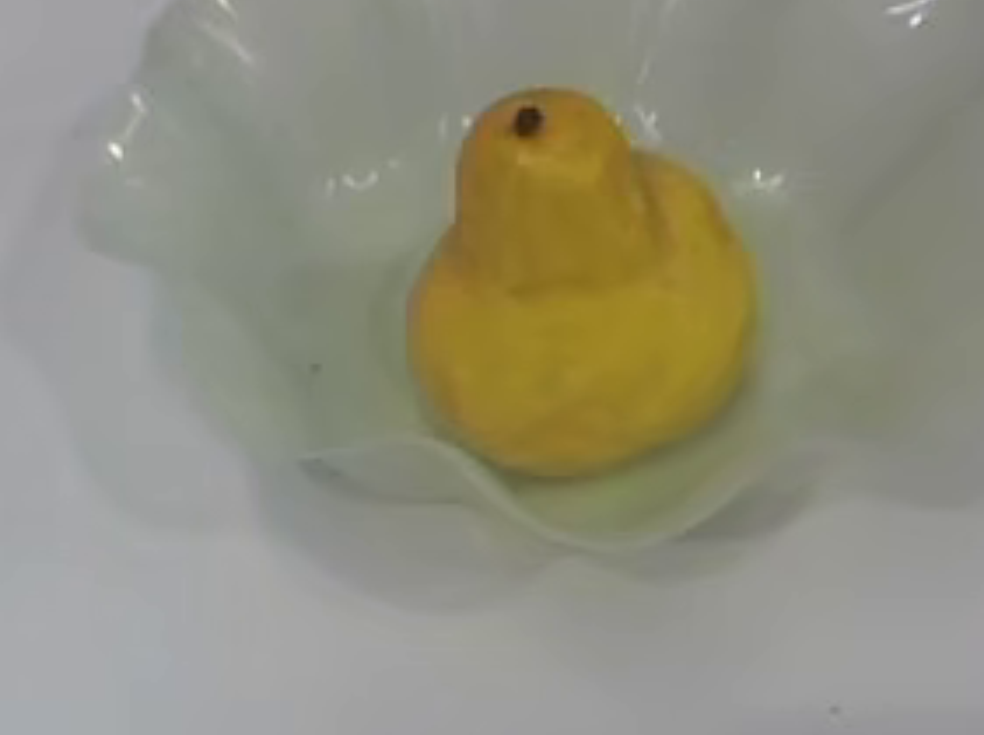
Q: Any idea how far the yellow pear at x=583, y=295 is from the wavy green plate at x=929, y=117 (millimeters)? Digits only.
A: 121
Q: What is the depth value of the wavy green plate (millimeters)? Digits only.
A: 407
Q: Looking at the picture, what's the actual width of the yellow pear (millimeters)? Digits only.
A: 69
